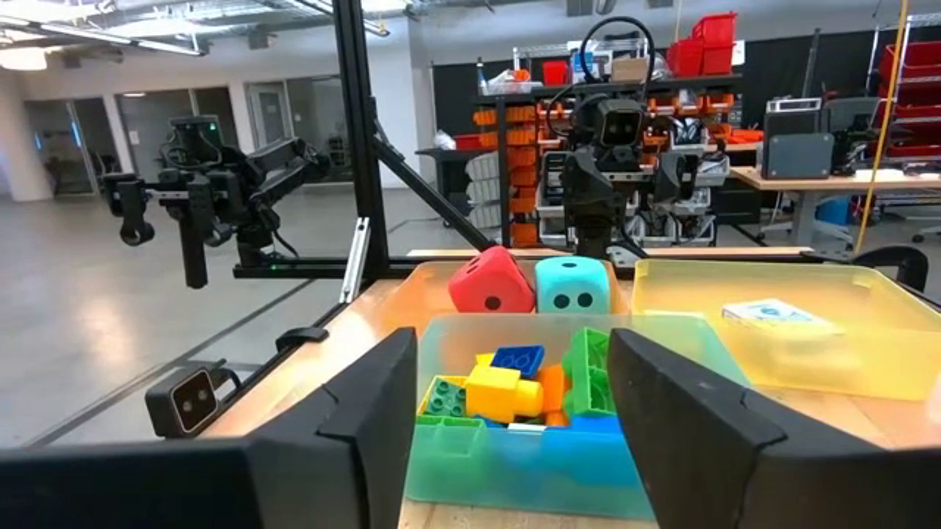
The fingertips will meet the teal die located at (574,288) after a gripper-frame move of 97 mm to the right, 144 mm down and 381 mm forward.
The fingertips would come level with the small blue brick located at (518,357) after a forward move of 249 mm.
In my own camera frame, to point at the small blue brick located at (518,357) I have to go down.
